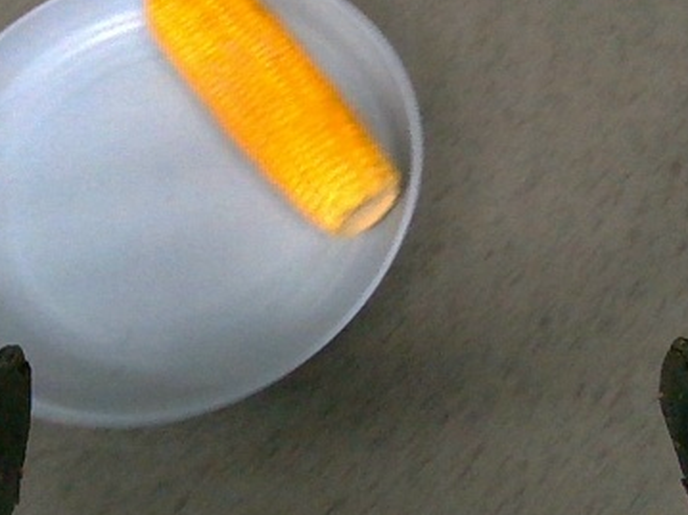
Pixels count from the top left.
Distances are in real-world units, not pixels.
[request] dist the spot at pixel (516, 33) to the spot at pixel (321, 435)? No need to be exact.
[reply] 209 millimeters.
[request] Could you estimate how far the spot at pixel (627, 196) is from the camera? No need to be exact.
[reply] 323 millimeters.
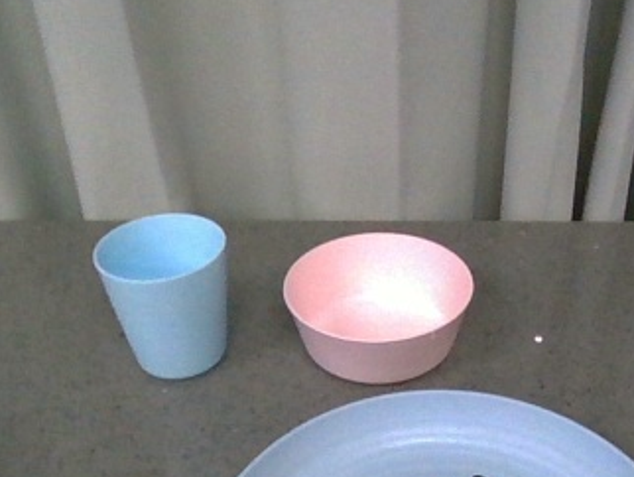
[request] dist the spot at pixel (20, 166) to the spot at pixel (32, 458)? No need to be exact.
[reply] 321 millimeters.
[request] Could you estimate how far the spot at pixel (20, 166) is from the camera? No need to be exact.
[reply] 694 millimeters.
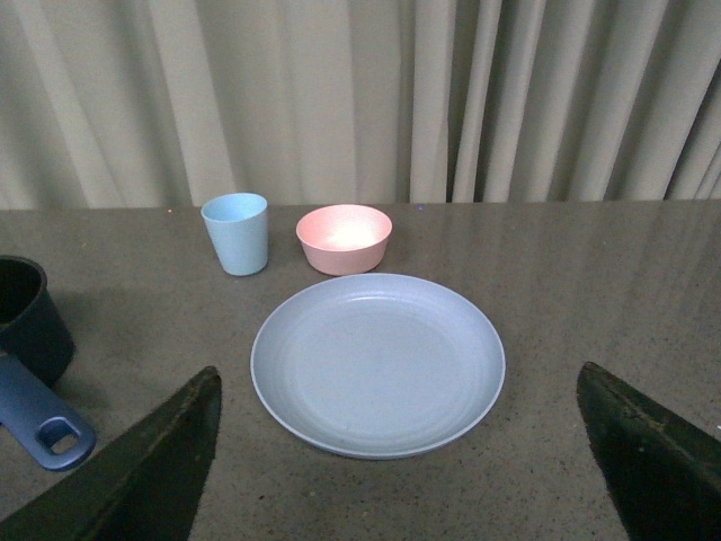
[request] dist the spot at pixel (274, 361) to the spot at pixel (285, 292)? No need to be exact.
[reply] 130 millimeters.
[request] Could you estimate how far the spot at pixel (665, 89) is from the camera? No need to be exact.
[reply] 633 millimeters.
